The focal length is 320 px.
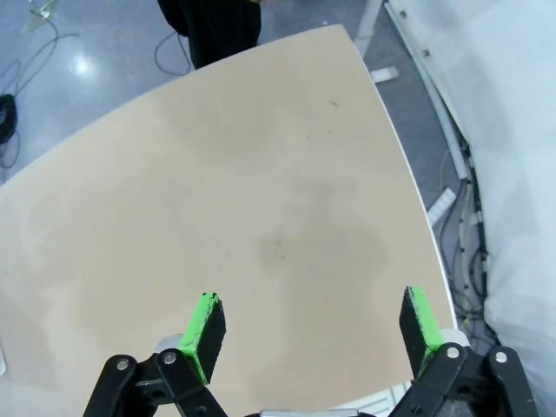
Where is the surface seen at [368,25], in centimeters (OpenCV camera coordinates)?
(29.5, -64.5, 91.4)

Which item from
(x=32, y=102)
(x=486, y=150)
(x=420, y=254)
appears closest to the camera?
(x=420, y=254)

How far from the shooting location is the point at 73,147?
0.436m

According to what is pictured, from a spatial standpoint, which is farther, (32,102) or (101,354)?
(32,102)

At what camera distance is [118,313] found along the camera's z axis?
1.382ft

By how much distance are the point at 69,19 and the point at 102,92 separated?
81.1 cm

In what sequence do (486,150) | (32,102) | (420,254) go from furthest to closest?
(32,102) → (486,150) → (420,254)

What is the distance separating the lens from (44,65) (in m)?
1.485

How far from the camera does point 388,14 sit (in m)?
1.294

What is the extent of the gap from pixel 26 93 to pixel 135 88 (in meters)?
0.937

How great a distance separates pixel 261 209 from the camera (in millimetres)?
412

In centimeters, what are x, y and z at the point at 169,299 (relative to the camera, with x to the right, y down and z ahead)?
(-15.9, 12.0, 41.7)

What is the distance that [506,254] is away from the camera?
100.0 centimetres

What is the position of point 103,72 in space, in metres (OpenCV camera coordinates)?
(-1.011, -0.807, 1.461)

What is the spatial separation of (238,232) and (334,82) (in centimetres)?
24.5

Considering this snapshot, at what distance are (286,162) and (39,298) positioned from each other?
49.0 cm

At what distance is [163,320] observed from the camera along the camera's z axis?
41.7cm

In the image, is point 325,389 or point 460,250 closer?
point 325,389

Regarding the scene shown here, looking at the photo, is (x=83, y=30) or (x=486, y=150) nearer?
(x=486, y=150)

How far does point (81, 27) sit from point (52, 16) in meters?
0.423

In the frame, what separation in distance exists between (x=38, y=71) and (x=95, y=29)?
1.641ft

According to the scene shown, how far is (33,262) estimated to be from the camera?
0.433 metres

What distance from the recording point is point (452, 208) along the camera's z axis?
1.210m
